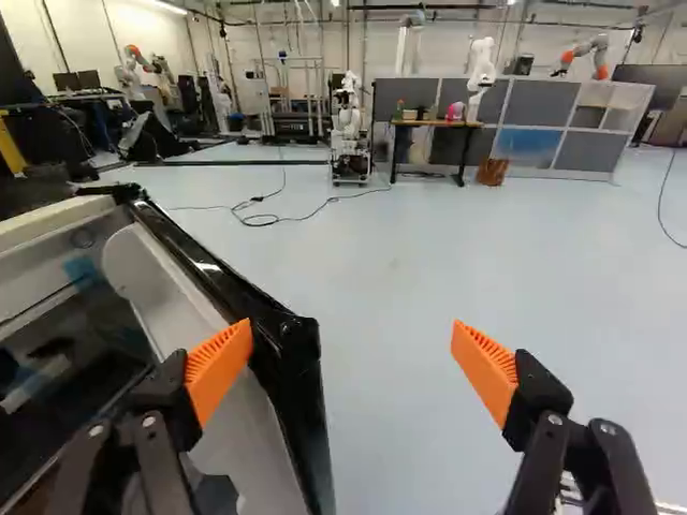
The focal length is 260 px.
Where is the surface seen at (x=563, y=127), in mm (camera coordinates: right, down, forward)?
(2728, -1854, 3289)

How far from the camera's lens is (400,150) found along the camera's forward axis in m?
3.656

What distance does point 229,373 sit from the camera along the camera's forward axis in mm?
149

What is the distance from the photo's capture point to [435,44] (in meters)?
6.750

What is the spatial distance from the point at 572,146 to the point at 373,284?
3796mm

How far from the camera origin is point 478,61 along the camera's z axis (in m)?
2.596

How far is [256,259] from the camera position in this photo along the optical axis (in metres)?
1.786

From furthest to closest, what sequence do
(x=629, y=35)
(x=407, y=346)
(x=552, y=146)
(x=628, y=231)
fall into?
1. (x=629, y=35)
2. (x=552, y=146)
3. (x=628, y=231)
4. (x=407, y=346)

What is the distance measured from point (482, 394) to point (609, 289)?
2078 mm

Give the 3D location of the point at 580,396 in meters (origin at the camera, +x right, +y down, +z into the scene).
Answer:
(0.879, 0.499, 0.980)

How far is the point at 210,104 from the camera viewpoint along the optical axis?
747.7 cm

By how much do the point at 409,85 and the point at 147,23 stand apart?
6.877 m

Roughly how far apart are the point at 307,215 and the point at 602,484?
2.538 m

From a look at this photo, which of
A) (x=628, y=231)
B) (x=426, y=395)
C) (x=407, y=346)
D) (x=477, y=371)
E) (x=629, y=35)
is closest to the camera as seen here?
(x=477, y=371)

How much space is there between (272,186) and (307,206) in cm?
92.3

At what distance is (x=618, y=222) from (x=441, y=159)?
2.097 meters

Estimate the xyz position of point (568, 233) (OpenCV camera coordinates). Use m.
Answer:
(1.864, -0.307, 2.211)

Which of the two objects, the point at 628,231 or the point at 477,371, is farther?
the point at 628,231

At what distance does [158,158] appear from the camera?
434.3 cm

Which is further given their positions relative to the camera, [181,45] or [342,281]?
[181,45]

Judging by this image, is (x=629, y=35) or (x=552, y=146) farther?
(x=629, y=35)

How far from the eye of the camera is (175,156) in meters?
4.659

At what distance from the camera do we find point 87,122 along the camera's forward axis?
4.430 metres
